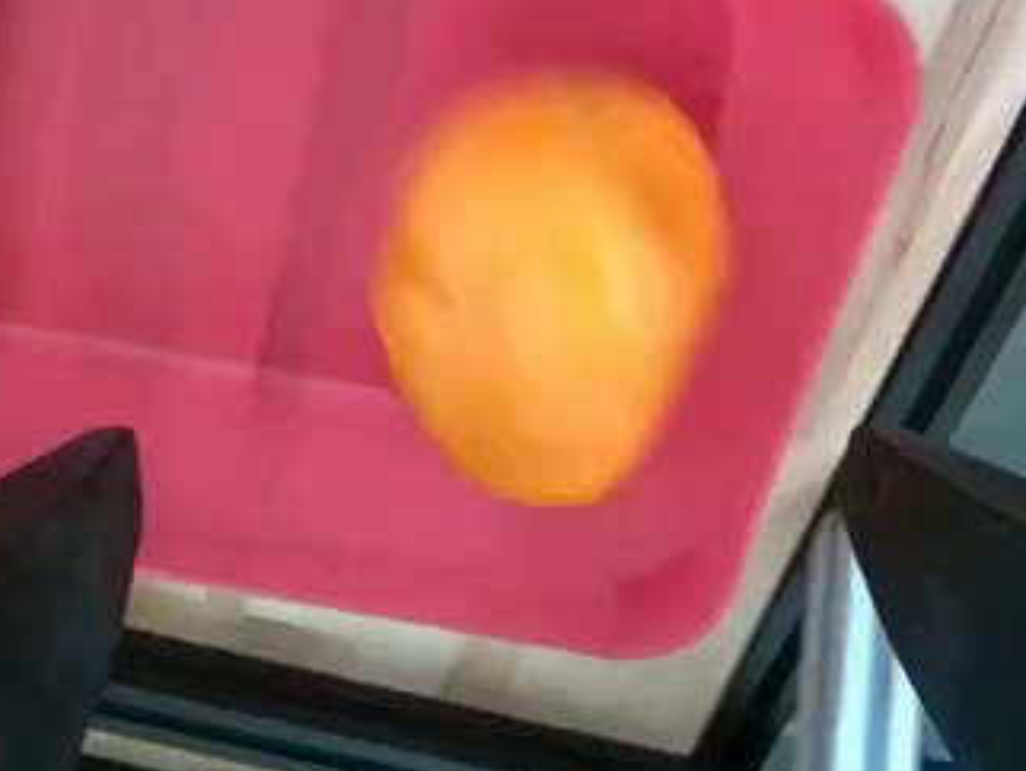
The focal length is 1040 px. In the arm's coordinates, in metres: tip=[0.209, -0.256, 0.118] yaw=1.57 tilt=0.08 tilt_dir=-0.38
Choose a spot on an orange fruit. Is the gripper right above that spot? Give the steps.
Orange fruit: at (556, 253)
Where the gripper would land: (474, 254)
Gap right in the image ≈ 0.013 m
Gap up in the image ≈ 0.001 m
Image right, in the arm's axes = (cos(yaw), sin(yaw)) = (cos(1.57), sin(1.57)) = (0.001, 1.000)
Image up, in the arm's axes = (-sin(yaw), cos(yaw)) = (-1.000, 0.001)
Move = gap right · image right + gap up · image up = 0.013 · (0.001, 1.000) + 0.001 · (-1.000, 0.001) = (-0.001, 0.013) m
Target = tip + move = (0.209, -0.256) + (-0.001, 0.013) = (0.208, -0.243) m
Length of the move = √((-0.001)² + 0.013²) = 0.013 m
Lined up (within 0.02 m)? 0.013 < 0.02, so yes
